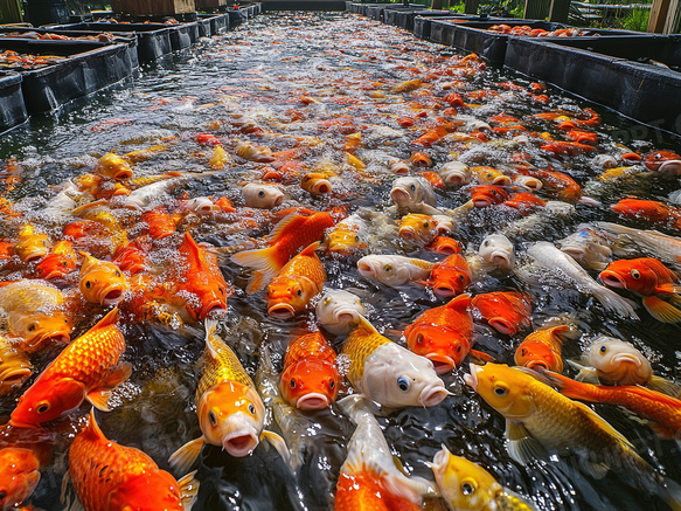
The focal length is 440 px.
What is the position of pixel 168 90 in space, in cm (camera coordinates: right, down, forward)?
(-373, -357, 942)

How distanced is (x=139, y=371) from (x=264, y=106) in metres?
6.42

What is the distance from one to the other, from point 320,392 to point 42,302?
192 cm

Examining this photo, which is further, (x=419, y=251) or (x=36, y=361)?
(x=419, y=251)

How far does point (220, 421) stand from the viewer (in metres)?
1.83

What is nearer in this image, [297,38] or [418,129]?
[418,129]

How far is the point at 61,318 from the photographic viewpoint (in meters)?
2.60

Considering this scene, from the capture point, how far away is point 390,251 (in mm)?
3776

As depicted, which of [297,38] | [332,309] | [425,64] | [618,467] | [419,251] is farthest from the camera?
[297,38]

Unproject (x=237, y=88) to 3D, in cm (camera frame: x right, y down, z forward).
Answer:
(-223, -360, 947)

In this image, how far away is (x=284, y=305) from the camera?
2815 mm

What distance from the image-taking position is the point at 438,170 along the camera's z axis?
5381mm

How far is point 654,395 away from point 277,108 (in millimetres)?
7138

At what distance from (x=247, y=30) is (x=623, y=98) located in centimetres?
1953

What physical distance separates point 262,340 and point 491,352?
4.66ft

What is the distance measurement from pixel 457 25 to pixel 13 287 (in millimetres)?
17675

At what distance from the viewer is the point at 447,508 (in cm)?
183

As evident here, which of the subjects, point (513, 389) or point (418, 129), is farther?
point (418, 129)

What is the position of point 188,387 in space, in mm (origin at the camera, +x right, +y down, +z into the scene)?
(-859, 745, 2460)

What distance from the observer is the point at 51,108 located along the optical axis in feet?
24.6

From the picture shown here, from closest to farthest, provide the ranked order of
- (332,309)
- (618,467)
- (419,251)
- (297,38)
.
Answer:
(618,467)
(332,309)
(419,251)
(297,38)

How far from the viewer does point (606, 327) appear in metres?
3.07

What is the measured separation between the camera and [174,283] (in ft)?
9.91
